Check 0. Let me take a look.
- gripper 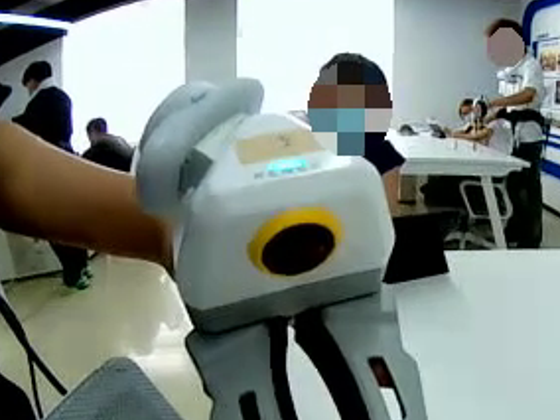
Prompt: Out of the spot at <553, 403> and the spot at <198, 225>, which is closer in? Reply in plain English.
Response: It looks like the spot at <198, 225> is nearer.

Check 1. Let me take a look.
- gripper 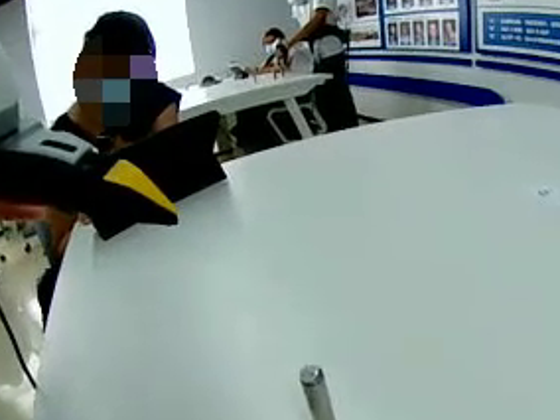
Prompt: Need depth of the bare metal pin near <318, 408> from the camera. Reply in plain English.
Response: The camera is 19 cm from the bare metal pin near <318, 408>.

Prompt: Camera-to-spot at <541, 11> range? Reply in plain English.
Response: Approximately 197 cm.

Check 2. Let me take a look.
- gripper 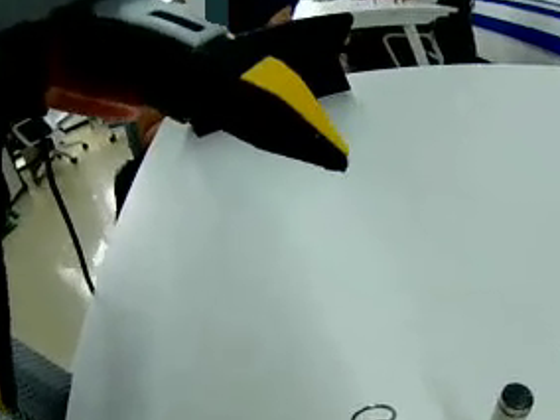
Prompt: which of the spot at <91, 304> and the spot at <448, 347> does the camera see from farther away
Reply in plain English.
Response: Probably the spot at <91, 304>.

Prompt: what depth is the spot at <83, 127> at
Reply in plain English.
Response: Maybe 467 cm.

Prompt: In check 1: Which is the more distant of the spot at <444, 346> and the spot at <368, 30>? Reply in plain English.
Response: The spot at <368, 30> is the farther one.

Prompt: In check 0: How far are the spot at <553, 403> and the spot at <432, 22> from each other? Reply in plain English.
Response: Approximately 477 cm.

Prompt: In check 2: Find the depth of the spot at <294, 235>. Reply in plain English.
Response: Somewhere near 30 cm.

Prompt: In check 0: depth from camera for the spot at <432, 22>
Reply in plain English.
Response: Close to 423 cm.

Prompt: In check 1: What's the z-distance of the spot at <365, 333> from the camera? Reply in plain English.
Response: I'd say 28 cm.

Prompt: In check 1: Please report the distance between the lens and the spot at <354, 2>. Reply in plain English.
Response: Estimated at 397 cm.

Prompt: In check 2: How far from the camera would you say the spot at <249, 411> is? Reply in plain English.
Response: It's 19 cm away.

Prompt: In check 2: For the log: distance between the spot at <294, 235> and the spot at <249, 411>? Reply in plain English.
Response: ~14 cm

